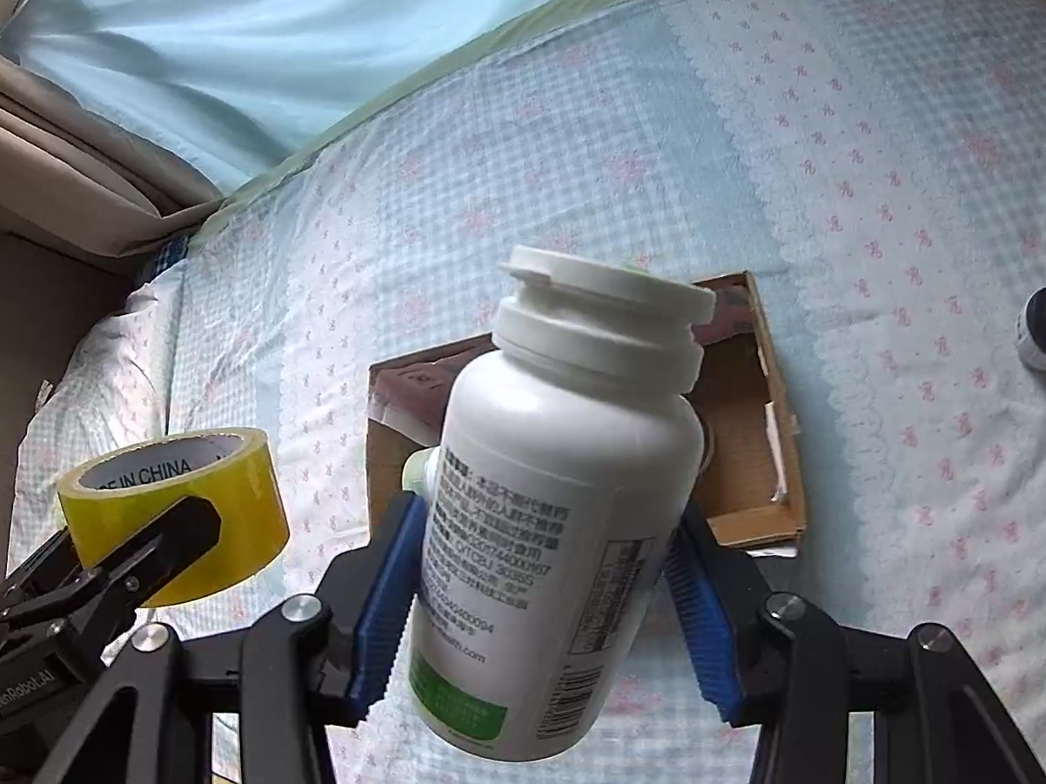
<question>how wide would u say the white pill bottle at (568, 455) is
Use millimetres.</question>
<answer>About 41 mm.</answer>
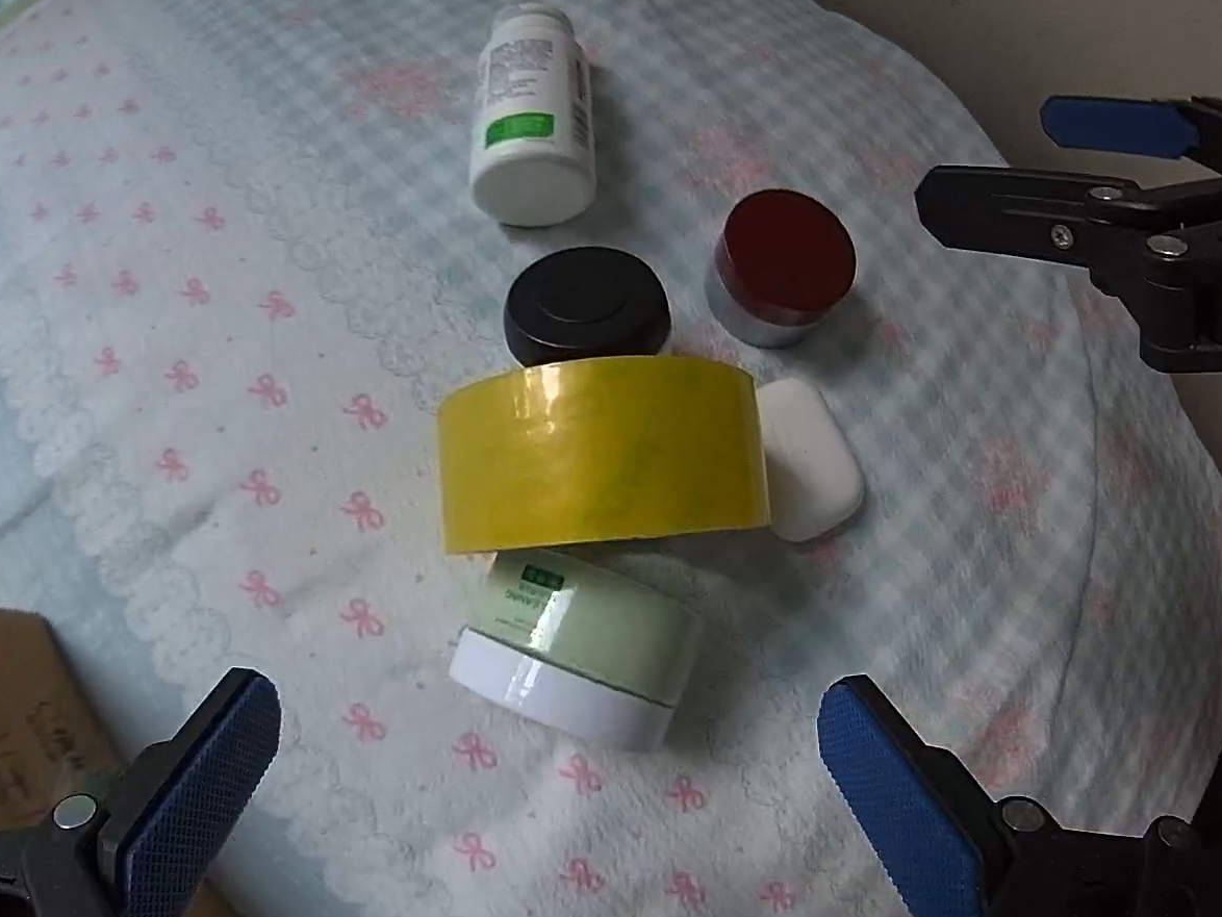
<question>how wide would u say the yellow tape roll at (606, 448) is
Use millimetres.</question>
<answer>About 41 mm.</answer>
